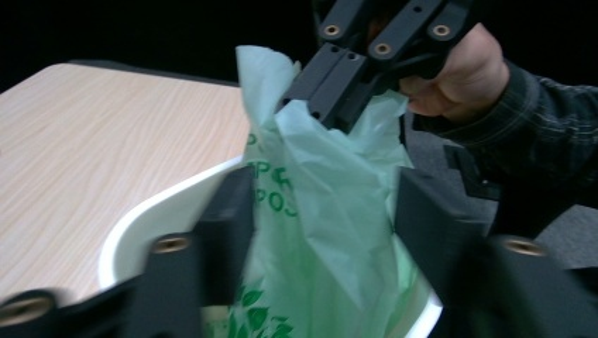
**What depth does the camera see pixel (98,199) at?**
~13.5 inches

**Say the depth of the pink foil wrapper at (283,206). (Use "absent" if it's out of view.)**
absent

**From the camera, how far is the bin at (162,211)? (Use "absent" if it's out of view.)**
~6.1 inches

